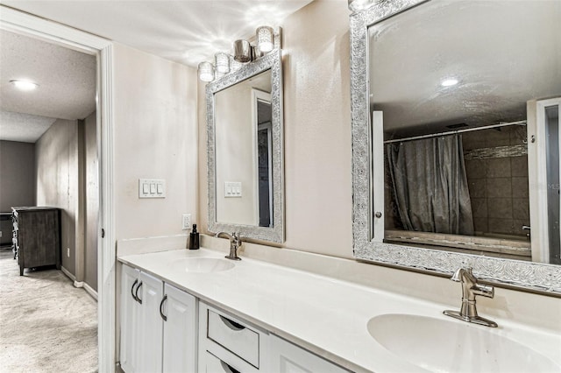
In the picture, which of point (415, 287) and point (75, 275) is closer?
point (415, 287)

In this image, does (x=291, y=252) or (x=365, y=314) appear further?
(x=291, y=252)

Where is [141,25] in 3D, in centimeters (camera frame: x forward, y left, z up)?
(170, 76, 88)

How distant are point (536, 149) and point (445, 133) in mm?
257

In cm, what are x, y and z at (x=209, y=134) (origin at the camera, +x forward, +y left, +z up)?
(213, 49, 36)

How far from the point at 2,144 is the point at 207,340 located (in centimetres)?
774

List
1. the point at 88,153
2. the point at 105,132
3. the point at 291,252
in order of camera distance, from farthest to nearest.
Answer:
the point at 88,153, the point at 105,132, the point at 291,252

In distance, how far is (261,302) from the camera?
1073 millimetres

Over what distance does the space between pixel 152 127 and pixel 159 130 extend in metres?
0.05

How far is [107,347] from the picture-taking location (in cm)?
187

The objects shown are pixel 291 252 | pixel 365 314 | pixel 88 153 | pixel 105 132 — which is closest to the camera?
pixel 365 314

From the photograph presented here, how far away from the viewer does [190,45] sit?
6.30 ft

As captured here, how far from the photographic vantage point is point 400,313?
3.21 feet

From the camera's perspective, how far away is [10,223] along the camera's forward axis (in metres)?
6.61

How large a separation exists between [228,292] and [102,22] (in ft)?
5.15

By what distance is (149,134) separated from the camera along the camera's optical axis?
2.02 meters

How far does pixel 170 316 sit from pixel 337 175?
3.19 ft

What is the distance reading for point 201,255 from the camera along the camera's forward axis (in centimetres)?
193

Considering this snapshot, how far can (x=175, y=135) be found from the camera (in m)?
2.16

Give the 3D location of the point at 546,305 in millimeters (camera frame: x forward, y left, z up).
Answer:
(872, -746, -333)

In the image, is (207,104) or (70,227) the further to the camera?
(70,227)

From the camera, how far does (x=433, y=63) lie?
43.6 inches

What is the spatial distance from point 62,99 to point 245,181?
262 centimetres
